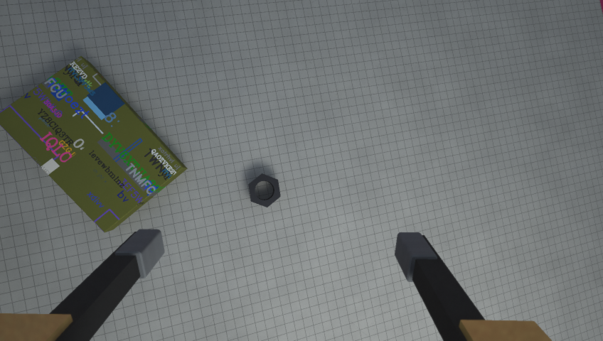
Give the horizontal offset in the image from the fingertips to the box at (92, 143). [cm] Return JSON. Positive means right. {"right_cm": -23.6}
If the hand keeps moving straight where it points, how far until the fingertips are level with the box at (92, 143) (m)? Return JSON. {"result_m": 0.218}
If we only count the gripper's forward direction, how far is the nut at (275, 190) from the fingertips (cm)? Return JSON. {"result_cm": 23.6}
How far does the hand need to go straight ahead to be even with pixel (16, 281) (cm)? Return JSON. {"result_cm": 16.3}
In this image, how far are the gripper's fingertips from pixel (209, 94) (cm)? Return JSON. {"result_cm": 31.3}
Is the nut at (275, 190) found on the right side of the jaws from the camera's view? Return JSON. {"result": false}
